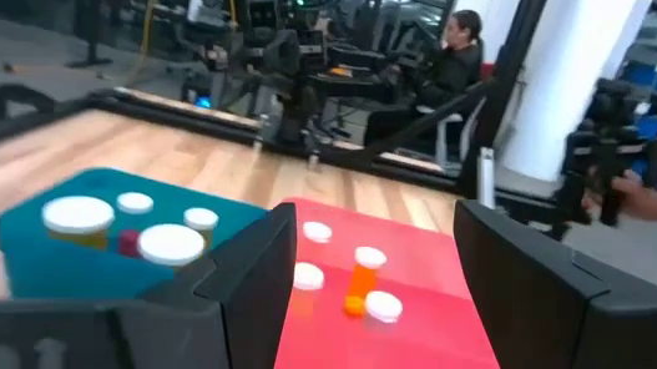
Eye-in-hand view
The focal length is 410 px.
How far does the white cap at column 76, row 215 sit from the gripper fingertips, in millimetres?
about 283 millimetres

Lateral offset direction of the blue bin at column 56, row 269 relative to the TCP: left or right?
left

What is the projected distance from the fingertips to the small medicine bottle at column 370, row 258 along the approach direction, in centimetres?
about 22.6 centimetres

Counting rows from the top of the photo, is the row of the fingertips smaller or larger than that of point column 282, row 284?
smaller

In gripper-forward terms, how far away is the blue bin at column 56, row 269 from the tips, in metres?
about 0.140 metres

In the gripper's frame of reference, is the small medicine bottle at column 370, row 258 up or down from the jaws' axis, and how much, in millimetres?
171 millimetres down

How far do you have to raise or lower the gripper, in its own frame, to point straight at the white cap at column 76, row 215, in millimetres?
94 millimetres down

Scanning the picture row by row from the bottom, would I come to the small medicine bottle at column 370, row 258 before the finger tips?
yes

